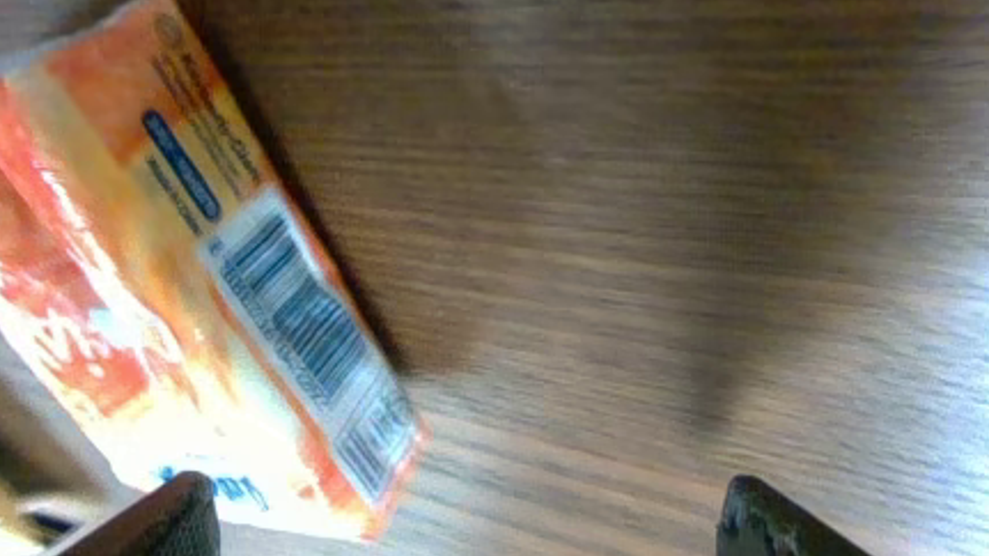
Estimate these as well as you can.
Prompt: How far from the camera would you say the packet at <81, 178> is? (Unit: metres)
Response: ~0.082 m

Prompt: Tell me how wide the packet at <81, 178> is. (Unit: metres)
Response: ~0.046 m

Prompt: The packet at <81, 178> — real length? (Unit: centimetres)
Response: ~7.2 cm

